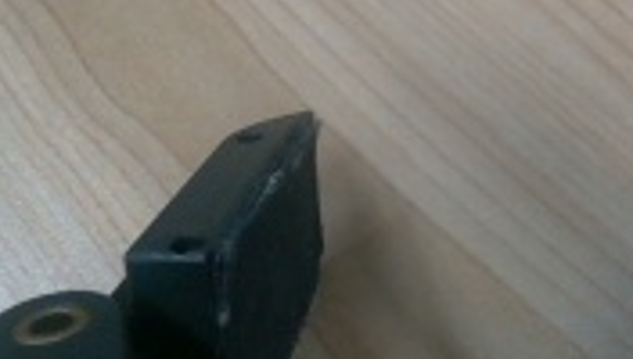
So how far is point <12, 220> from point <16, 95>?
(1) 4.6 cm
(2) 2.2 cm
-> 2
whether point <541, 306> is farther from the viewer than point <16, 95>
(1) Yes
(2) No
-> 2
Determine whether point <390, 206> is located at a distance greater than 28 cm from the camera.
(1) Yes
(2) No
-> 2
